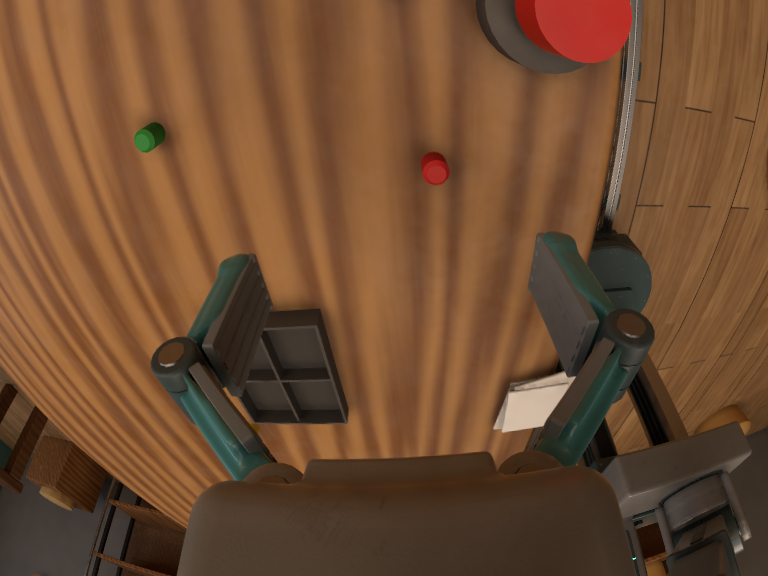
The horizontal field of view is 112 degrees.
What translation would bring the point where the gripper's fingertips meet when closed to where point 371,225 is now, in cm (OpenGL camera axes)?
(-1.5, 4.6, -18.9)

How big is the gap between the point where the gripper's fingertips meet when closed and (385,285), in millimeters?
230

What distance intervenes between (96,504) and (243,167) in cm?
445.1

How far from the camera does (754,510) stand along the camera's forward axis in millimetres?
2038

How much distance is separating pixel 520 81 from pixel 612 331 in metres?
0.229

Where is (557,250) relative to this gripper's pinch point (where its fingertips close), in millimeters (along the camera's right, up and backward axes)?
(50, 5, 21)

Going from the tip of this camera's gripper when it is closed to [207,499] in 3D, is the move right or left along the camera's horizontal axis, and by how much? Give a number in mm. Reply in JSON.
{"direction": "left", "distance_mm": 33}

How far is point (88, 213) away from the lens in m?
0.308

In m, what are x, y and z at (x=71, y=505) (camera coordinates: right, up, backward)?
(-2.775, -1.931, -2.306)

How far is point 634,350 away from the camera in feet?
0.271

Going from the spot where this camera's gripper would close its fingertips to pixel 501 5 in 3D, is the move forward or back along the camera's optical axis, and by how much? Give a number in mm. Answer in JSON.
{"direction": "forward", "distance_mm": 51}

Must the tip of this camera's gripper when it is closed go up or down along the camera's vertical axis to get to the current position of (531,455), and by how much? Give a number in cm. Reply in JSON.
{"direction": "down", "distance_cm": 3.8}

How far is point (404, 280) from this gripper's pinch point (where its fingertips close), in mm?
227

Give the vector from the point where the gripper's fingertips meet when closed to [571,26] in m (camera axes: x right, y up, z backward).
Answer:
(0.094, 0.130, -0.021)

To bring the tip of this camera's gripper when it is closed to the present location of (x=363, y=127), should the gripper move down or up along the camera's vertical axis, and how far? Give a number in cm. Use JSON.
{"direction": "up", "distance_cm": 11.1}

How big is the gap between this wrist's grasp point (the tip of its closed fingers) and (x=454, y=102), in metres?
0.182

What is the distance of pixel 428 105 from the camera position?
0.260 m

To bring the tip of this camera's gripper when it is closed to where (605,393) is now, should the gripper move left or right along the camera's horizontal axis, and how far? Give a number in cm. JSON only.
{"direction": "right", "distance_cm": 4.9}

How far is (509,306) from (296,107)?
0.272m

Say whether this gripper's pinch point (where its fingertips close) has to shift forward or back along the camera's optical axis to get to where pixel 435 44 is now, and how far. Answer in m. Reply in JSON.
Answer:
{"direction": "forward", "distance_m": 0.095}
